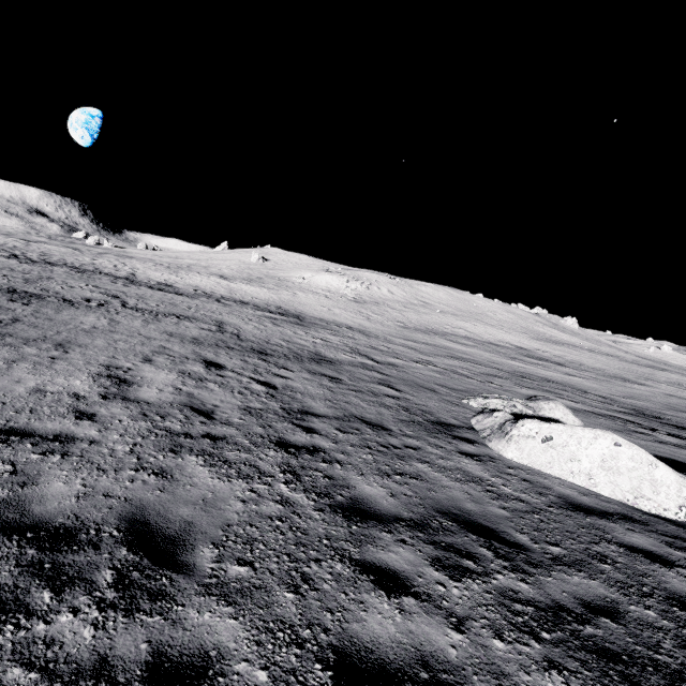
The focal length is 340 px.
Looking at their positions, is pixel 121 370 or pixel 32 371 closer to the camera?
pixel 32 371

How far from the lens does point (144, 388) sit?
8055 millimetres

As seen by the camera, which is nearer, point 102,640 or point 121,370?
point 102,640

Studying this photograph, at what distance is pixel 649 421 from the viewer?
52.6 feet

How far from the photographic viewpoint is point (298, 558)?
11.9ft

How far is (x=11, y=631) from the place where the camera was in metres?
2.45

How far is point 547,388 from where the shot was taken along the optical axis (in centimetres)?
2012

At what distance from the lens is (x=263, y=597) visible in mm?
3074

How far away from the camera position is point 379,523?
14.9ft

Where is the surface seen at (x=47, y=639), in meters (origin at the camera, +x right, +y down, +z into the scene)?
(-2.10, 2.10, 2.44)

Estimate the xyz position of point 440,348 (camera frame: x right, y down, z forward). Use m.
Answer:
(8.14, 0.49, 28.78)

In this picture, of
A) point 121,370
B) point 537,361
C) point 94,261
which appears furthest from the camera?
point 94,261

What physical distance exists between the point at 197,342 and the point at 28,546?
11072mm

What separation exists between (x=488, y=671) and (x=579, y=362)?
4405 cm

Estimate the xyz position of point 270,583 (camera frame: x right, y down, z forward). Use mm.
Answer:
(-685, 2277, 3246)

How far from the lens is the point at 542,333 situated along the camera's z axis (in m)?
56.1

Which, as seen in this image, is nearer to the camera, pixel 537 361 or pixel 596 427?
pixel 596 427

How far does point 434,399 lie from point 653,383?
36.7 meters

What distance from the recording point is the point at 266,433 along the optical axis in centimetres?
684

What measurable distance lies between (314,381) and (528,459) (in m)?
6.59

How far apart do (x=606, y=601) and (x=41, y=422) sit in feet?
26.9

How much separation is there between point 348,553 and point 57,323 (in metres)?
13.7

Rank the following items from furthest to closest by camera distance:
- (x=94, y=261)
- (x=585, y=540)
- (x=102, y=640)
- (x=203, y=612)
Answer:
(x=94, y=261)
(x=585, y=540)
(x=203, y=612)
(x=102, y=640)
